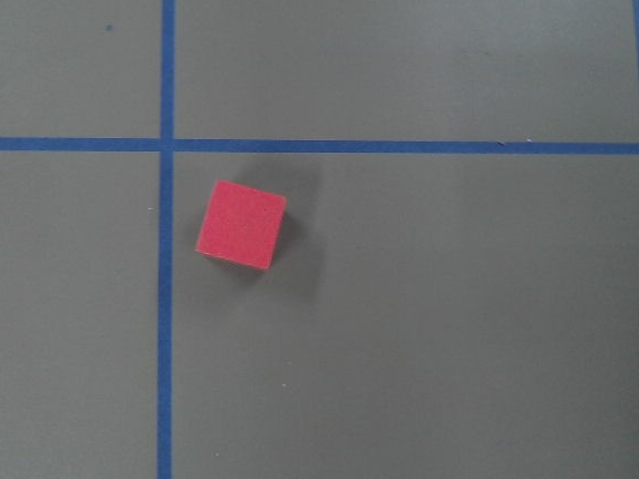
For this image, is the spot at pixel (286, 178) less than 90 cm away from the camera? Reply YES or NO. YES
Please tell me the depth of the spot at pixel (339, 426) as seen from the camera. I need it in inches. 15.6
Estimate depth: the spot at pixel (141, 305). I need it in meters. 0.384
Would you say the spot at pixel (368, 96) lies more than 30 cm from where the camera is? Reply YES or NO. YES
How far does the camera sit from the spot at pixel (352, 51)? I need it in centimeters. 41.8
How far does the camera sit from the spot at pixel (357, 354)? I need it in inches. 15.8
